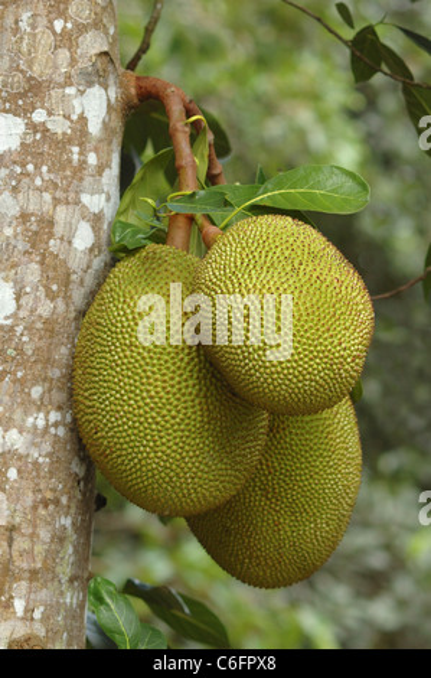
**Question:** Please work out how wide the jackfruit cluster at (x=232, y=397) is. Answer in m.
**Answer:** 0.42 m

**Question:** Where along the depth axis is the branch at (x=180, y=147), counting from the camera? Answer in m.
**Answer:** 1.65 m

